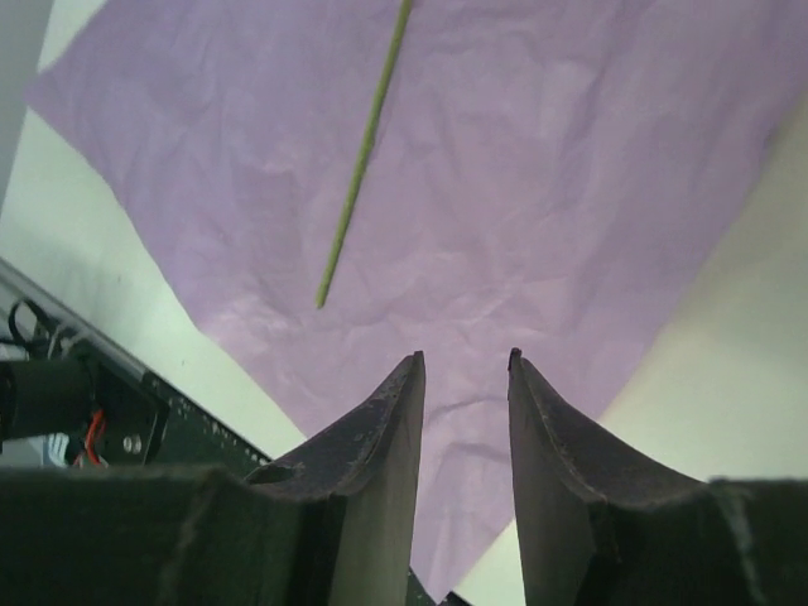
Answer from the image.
Prompt: Along the tool's pointing axis, how far past the tip is the purple sheet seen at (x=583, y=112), in inches? Answer in JSON.
Response: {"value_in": 6.3}

Prompt: How far should you strafe to line up with the purple sheet, in inches? Answer in JSON. Positive means right.
Response: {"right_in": 2.3}

